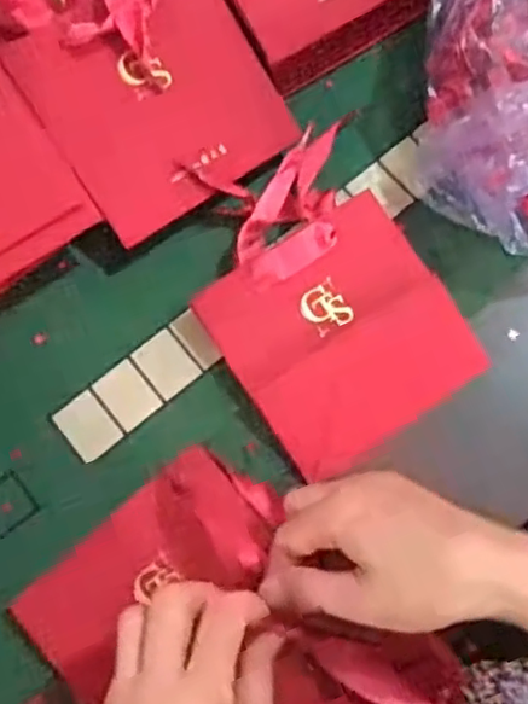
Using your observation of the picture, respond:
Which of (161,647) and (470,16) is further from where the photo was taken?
(470,16)

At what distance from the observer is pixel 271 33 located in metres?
0.476

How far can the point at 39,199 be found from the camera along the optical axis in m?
0.456

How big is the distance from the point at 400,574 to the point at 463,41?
30.8cm

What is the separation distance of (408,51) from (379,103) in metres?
0.041

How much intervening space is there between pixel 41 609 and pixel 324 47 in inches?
15.41

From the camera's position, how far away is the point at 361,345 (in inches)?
18.52

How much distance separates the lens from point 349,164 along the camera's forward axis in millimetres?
512

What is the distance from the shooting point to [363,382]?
0.469 m

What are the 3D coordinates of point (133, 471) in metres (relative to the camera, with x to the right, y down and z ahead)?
(-0.080, 0.074, 0.471)

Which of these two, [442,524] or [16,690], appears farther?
[16,690]

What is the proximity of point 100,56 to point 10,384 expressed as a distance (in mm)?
215

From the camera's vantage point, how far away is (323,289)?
0.471 meters

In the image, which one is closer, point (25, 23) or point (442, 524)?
point (442, 524)

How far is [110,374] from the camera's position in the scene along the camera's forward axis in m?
0.484

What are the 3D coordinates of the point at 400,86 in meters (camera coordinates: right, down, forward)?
(0.097, -0.189, 0.516)

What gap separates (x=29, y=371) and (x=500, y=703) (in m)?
0.376

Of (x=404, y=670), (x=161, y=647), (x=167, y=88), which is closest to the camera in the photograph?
(x=161, y=647)

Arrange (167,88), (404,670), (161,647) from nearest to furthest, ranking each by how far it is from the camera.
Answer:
(161,647) → (404,670) → (167,88)

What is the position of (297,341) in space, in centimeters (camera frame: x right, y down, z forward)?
(2.2, -0.7, 46.7)

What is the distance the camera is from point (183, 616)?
352mm

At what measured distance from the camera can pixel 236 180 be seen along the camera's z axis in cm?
47.7

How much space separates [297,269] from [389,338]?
0.073 metres
